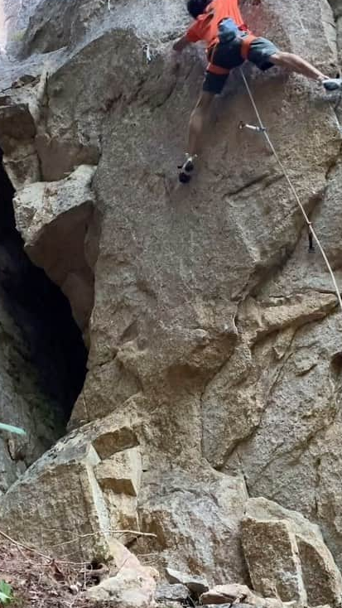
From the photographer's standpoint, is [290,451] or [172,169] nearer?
[290,451]

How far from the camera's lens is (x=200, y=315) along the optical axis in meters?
6.76

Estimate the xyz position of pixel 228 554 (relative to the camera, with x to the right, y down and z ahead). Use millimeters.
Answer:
(407, 1775, 5764)

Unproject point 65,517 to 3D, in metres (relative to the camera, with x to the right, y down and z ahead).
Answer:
(-0.80, 1.61, 6.14)

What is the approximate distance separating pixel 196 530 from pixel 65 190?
3792 mm

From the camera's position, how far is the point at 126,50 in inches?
318

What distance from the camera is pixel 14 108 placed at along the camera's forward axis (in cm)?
876

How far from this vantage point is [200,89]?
7.39 metres

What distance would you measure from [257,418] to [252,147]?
2341 mm

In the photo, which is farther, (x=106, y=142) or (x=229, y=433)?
(x=106, y=142)

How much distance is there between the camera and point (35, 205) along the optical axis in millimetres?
8233

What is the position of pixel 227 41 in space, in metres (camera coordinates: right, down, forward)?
(0.48, -2.22, 6.66)

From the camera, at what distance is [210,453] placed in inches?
256

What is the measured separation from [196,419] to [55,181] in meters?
3.22

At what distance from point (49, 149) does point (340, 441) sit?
14.9ft

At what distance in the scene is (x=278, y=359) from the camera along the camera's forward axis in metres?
6.48

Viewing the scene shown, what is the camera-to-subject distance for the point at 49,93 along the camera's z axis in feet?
28.8

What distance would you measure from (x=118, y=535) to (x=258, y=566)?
113cm

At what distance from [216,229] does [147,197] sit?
0.93m

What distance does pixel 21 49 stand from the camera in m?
10.0
